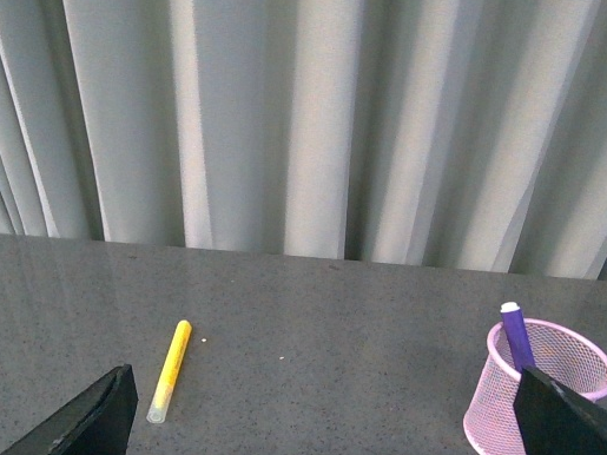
Going 44 cm along the direction the fingers point: short of the purple pen seen at (515, 329) still? -> Nope
From the wrist camera's point of view, how high or low is the yellow marker seen at (158, 408) relative to the gripper's aim? Use a full sentence. -> In the gripper frame, the vertical correction needed to align with the yellow marker seen at (158, 408) is 22.9 cm down.
how far do the fingers have to go forward to get to the yellow marker seen at (158, 408)
Use a full sentence. -> The approach depth from the fingertips to the yellow marker seen at (158, 408) is about 22.6 cm.
Relative to the hand, does the purple pen seen at (515, 329) fall on the left or right? Use a full sentence. -> The purple pen seen at (515, 329) lies to the gripper's right.
